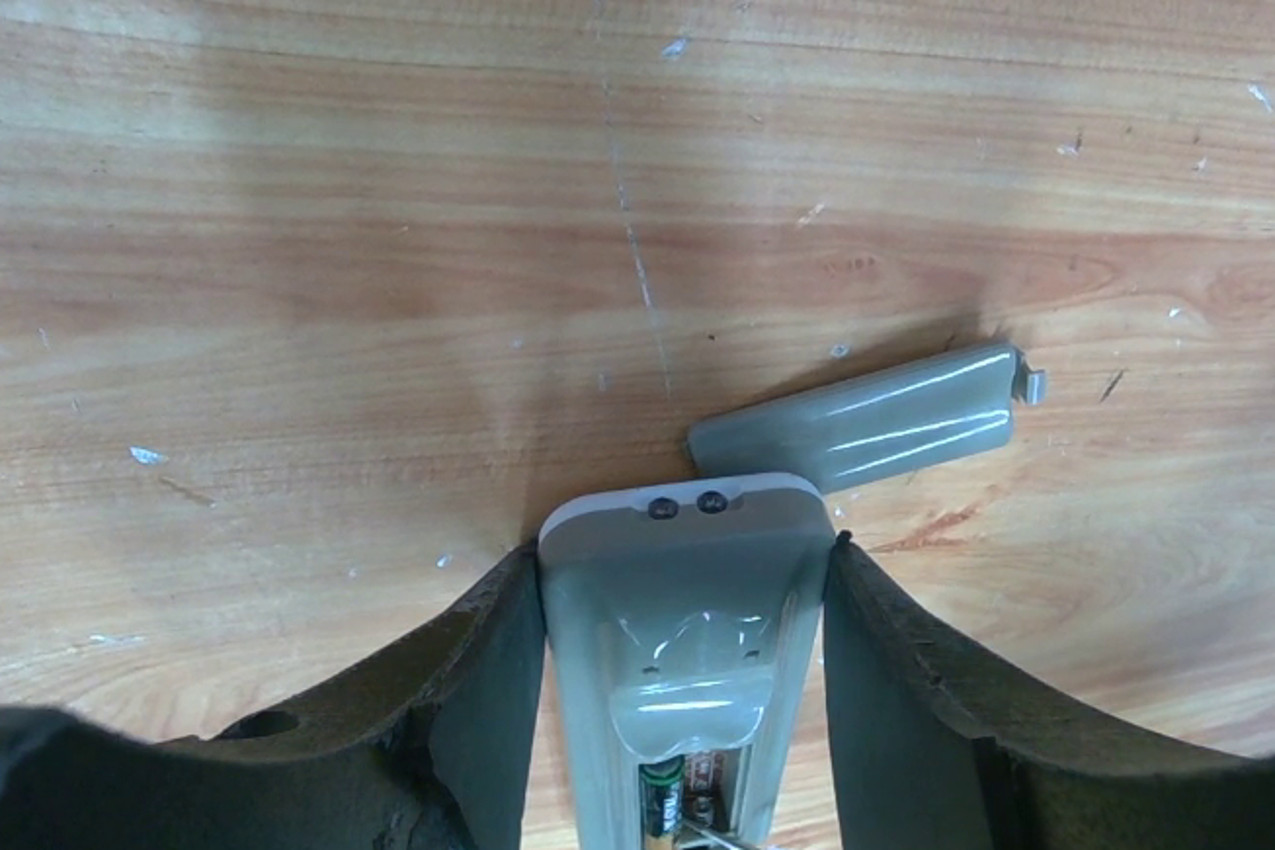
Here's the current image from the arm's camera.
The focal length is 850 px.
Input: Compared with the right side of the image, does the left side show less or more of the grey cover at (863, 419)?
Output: less
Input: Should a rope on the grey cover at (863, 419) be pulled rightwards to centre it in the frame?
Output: no
